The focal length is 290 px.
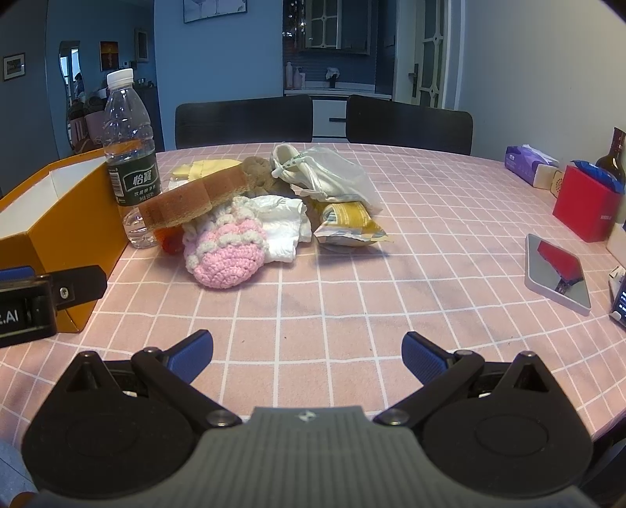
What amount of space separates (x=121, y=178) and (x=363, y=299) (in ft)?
0.991

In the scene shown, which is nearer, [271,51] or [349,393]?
[349,393]

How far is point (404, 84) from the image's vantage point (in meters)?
1.658

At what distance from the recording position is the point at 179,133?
0.730m

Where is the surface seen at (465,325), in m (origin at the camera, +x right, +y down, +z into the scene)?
(0.147, 0.059, 0.247)

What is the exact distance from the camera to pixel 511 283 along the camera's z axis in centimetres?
29.1

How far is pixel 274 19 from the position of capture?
4.475 ft

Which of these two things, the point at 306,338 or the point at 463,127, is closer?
the point at 306,338

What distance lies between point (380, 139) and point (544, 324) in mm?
695

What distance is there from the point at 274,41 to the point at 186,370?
2.010m

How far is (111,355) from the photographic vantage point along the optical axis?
20.9 centimetres

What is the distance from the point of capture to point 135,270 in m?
0.305

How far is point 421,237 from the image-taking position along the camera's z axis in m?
0.362

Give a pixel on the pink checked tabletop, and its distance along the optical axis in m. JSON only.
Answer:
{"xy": [352, 296], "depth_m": 0.278}

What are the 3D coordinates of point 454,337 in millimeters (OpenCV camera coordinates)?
(130, 66, 237)

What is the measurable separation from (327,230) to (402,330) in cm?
12.3

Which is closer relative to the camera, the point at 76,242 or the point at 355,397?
the point at 355,397

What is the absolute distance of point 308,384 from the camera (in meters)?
0.204
